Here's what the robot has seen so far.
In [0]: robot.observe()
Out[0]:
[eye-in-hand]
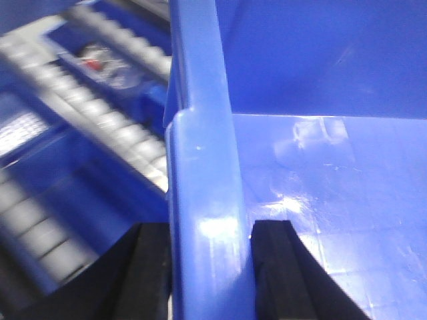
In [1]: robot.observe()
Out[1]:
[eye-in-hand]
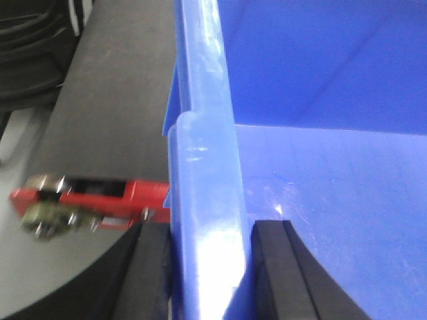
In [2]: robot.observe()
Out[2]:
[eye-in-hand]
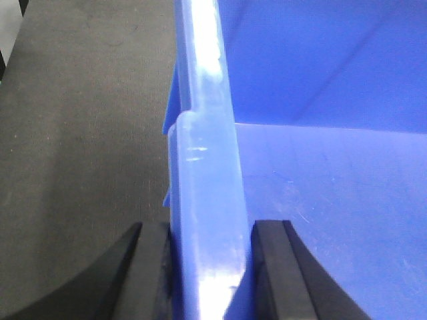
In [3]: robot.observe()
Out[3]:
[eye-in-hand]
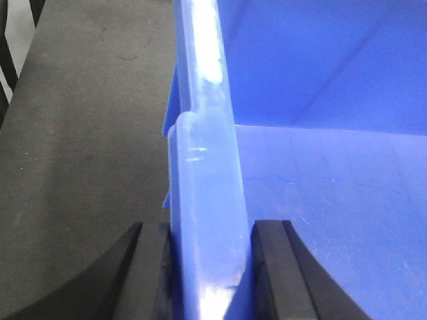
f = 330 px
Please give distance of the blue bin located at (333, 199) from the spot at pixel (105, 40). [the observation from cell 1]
Just about 24.0 inches.
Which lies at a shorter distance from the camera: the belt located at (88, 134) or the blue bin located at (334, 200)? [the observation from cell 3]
Should be the blue bin.
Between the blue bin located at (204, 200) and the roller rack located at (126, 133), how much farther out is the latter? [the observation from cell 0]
17.8 inches farther.
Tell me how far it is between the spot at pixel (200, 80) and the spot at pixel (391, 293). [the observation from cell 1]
I'd say 10.9 inches.
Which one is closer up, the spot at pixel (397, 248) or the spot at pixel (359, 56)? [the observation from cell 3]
The spot at pixel (359, 56), it seems.
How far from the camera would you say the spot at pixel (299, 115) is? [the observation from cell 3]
That's 13.4 inches.
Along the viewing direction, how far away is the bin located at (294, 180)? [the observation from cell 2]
Looks like 12.2 inches.
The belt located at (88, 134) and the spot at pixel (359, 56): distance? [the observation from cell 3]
My estimate is 16.2 inches.
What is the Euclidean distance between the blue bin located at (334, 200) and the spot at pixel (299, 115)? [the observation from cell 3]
3.6 inches or so.
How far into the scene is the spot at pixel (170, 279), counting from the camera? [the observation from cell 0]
Somewhere near 3.6 inches.
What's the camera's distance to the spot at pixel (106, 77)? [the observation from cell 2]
I'd say 22.7 inches.
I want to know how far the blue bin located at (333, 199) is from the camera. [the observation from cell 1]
About 12.7 inches.
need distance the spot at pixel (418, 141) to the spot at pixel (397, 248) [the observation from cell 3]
5.2 inches or so.
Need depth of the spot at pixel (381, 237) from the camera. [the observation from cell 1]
Maybe 12.2 inches.
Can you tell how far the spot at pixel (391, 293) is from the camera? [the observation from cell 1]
Approximately 11.3 inches.
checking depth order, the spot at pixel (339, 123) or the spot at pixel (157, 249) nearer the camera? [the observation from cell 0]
I'd say the spot at pixel (157, 249).
